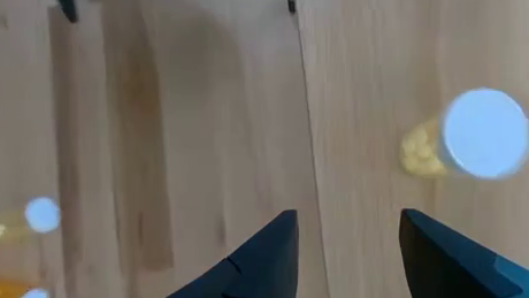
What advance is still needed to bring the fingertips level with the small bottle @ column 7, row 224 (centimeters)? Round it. approx. 16 cm
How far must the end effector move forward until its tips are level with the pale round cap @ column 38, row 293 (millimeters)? approx. 137 mm
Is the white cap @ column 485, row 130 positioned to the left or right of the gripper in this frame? right
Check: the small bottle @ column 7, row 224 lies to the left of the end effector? yes
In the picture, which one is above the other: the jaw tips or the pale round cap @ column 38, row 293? the jaw tips
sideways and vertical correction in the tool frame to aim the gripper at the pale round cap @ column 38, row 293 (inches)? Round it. left by 9 in; down by 6 in
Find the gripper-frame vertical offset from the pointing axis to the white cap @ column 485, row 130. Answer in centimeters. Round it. up by 3 cm
